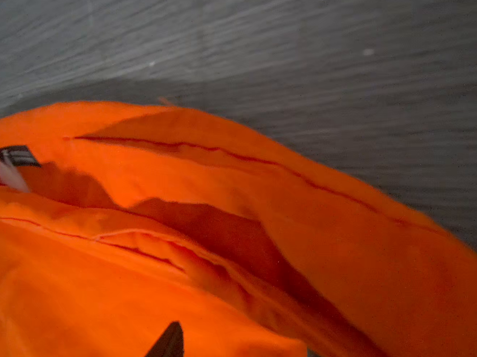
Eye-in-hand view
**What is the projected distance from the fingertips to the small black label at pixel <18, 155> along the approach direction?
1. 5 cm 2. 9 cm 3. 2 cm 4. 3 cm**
2

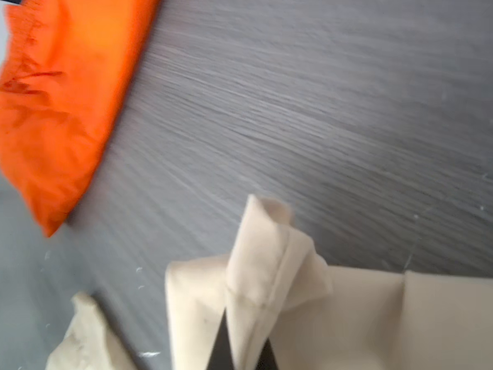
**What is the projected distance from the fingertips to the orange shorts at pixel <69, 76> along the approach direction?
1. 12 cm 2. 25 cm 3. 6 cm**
2

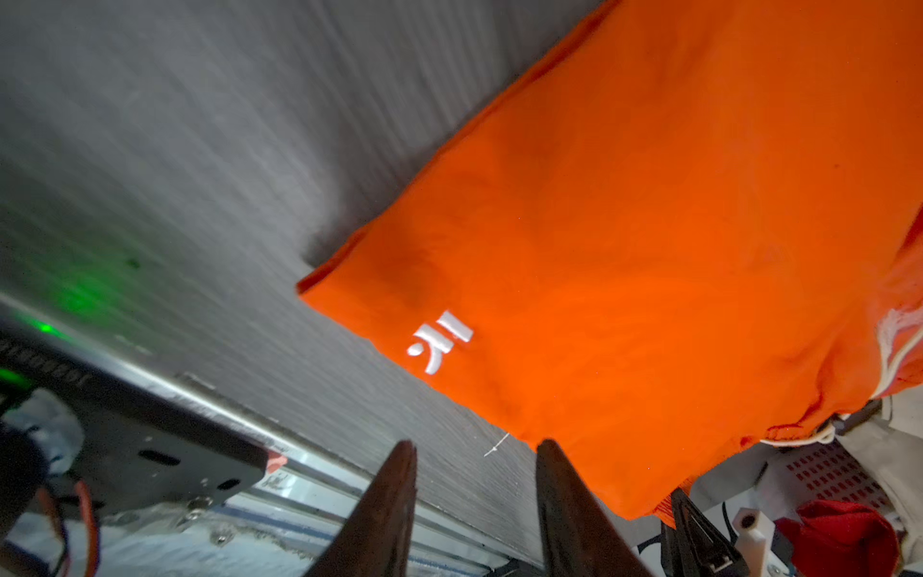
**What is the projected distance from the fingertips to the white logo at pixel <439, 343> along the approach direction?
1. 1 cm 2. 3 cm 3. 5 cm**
3

